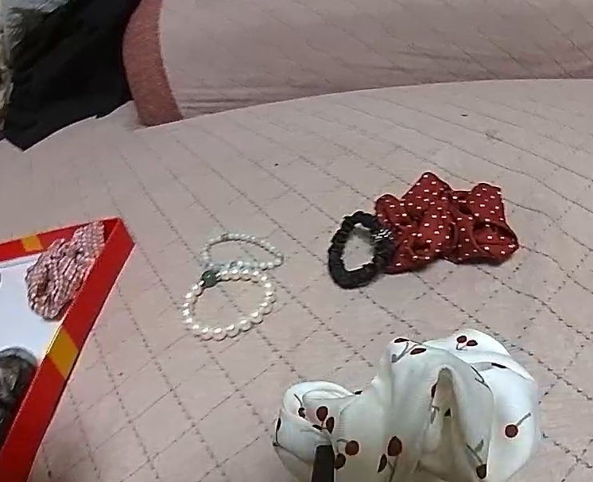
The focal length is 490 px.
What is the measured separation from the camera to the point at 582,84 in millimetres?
489

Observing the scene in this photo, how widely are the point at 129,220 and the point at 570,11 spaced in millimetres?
557

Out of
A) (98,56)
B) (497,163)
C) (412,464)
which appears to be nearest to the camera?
(412,464)

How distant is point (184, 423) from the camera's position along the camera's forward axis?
0.868ft

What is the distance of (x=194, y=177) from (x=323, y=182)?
0.480 feet

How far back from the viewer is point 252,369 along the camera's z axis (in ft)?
0.936

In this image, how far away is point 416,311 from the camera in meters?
0.287

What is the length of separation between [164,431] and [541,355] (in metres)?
0.220

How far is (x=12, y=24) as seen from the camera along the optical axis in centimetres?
73.6

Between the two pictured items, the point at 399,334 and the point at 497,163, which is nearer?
the point at 399,334

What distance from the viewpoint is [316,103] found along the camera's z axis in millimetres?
575

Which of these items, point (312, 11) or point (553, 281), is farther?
point (312, 11)

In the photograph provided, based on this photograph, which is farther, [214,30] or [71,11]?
[71,11]

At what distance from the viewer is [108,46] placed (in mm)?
709

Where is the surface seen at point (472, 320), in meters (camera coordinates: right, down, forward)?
(0.103, 0.045, 0.271)

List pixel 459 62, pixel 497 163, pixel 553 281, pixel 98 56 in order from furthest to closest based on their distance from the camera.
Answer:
pixel 98 56, pixel 459 62, pixel 497 163, pixel 553 281

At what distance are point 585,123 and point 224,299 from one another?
0.375m

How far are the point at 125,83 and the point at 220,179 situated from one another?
412mm

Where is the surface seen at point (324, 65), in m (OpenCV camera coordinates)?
(0.032, -0.229, 0.606)

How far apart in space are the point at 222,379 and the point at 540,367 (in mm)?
185

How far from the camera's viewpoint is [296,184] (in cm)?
43.1

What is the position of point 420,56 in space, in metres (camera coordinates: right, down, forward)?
(0.146, -0.236, 0.568)

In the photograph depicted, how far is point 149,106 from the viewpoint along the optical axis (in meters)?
0.697
